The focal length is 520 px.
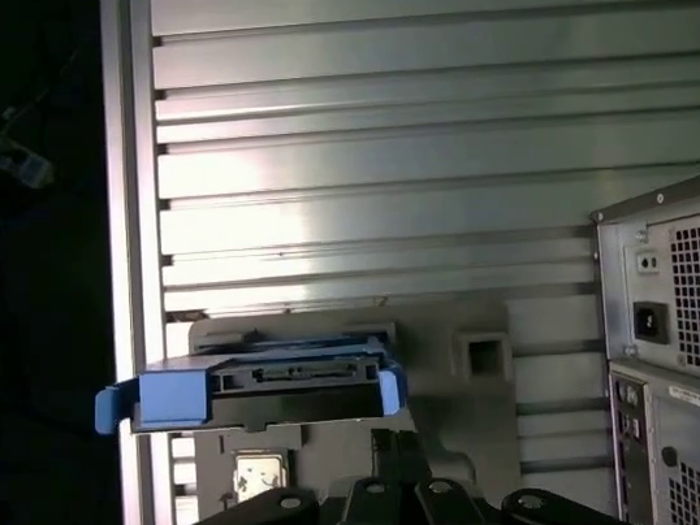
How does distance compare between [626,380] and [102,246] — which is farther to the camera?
[102,246]

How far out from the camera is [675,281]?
0.282m

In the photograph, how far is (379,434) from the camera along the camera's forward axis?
0.511 feet

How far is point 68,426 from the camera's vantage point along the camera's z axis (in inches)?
46.73

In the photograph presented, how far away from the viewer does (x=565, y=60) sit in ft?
1.174

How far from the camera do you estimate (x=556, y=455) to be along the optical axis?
34.6cm

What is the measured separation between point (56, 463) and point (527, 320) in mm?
1225

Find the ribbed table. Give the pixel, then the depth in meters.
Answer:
(403, 135), 0.360 meters

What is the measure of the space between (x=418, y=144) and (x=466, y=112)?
41 mm

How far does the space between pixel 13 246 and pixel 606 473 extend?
51.09 inches

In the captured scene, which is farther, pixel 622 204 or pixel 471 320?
pixel 471 320

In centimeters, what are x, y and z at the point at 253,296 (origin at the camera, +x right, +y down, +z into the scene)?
(-6.7, 2.4, 36.0)

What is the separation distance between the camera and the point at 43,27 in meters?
1.234

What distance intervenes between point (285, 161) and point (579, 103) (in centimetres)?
21.2

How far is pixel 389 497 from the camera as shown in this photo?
107 mm

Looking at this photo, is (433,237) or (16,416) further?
(16,416)

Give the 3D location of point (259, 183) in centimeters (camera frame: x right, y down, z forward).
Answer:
(-6.3, -5.5, 36.3)

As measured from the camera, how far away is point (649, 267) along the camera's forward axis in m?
0.307
